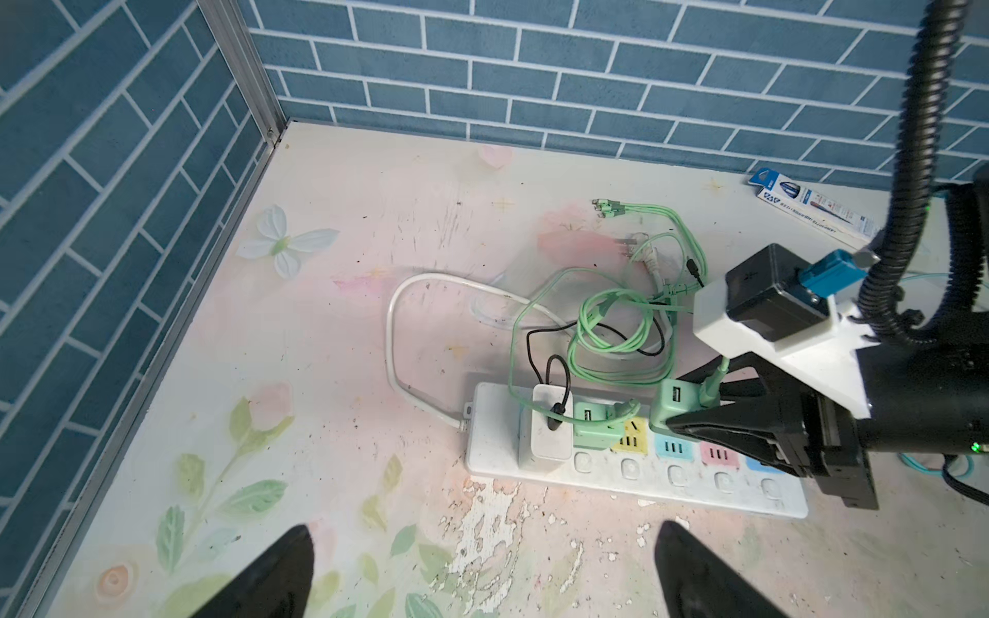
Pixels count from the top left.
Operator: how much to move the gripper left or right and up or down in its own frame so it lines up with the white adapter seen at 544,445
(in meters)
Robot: Right: 0.049 m and down: 0.093 m.
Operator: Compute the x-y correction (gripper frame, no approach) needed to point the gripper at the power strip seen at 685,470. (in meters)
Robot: Right: 0.186 m and down: 0.151 m.
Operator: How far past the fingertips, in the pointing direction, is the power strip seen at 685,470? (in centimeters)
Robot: 16.4 cm.
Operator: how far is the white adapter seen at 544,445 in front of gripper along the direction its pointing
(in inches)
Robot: 5.3 in.
